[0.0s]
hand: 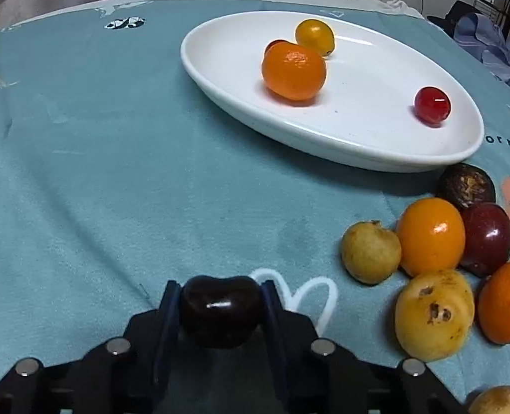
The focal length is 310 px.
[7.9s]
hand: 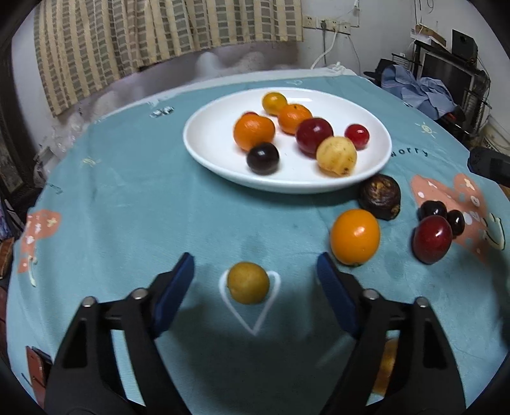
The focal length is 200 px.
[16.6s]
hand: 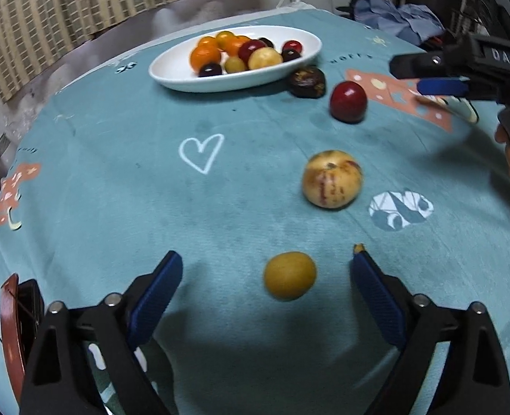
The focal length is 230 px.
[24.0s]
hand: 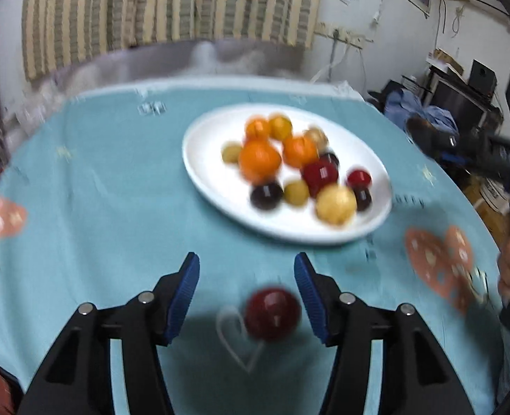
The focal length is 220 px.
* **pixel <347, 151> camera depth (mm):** 296
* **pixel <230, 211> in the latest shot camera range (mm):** 166
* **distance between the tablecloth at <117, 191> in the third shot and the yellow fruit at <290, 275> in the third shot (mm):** 164
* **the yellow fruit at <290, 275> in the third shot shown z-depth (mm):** 108
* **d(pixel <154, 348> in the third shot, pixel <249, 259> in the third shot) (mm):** 82
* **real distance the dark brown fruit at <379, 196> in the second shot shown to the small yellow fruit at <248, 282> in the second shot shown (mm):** 127
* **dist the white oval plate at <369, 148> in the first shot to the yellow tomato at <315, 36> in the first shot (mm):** 178
